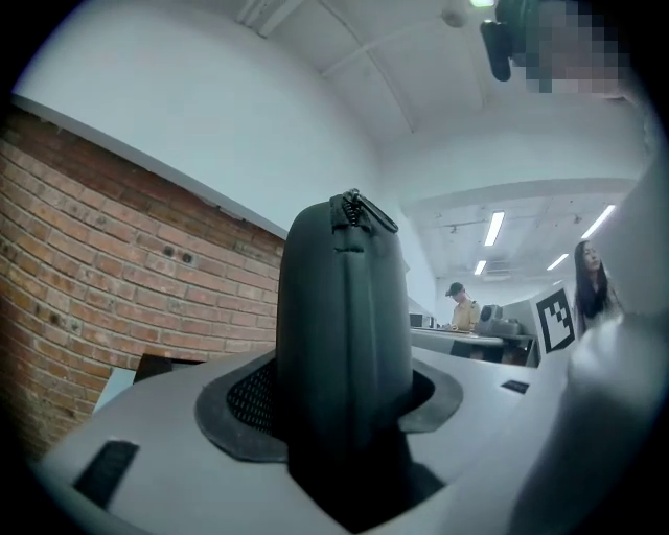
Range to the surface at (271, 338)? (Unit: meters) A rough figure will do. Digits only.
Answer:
0.71
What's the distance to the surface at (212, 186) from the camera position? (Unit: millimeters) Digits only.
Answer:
454
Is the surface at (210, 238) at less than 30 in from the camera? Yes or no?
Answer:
yes
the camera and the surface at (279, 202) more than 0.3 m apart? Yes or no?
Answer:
yes
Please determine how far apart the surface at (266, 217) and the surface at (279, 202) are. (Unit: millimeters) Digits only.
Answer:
114
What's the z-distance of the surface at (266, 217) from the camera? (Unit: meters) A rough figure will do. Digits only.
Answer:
0.62
